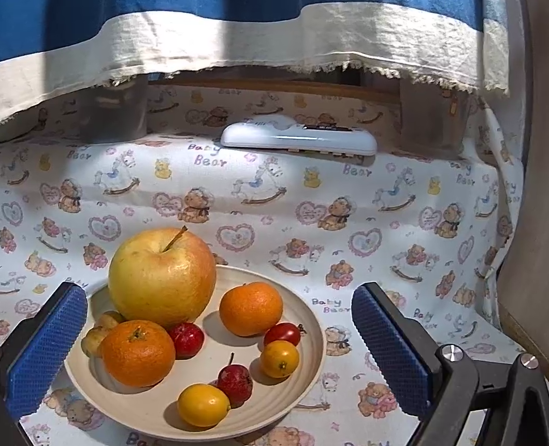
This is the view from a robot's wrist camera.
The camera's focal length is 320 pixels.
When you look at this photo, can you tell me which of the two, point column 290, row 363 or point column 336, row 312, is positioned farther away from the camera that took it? point column 336, row 312
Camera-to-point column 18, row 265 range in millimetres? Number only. 287
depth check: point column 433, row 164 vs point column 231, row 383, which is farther point column 433, row 164
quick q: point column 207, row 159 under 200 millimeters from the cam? No
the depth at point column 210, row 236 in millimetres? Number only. 302
